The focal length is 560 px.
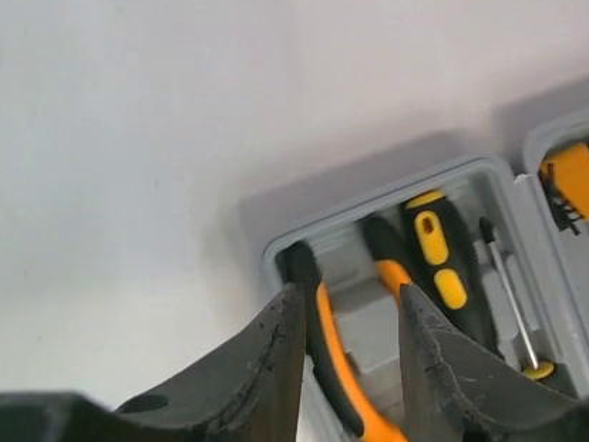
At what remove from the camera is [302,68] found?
9.82 inches

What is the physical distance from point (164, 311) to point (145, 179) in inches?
2.17

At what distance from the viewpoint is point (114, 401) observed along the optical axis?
230mm

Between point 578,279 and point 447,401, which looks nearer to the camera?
point 447,401

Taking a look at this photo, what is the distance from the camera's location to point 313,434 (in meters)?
0.241

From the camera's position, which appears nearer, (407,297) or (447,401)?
(447,401)

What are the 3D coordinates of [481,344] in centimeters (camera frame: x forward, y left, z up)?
(23.2, -8.1, -5.4)

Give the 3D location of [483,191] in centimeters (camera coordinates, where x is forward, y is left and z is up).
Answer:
(24.0, -8.4, 1.3)

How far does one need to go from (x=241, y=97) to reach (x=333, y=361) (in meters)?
0.119

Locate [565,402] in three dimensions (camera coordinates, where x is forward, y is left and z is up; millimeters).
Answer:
(69, -36, -24)

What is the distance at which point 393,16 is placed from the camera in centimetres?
25.7

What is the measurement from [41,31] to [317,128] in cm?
11.7

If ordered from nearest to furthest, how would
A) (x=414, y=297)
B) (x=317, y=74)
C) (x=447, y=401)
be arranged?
(x=447, y=401), (x=414, y=297), (x=317, y=74)

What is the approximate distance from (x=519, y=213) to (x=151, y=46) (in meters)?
0.174

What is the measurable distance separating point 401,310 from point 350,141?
0.136 metres

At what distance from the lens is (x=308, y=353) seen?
8.76 inches

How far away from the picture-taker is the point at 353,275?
0.241 metres

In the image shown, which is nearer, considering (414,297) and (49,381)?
(414,297)

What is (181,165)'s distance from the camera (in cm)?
23.9

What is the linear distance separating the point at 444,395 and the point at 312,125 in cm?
18.6

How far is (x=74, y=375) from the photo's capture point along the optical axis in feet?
0.751

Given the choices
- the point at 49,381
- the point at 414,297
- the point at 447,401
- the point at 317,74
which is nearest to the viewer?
the point at 447,401

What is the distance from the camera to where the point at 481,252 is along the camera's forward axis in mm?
243
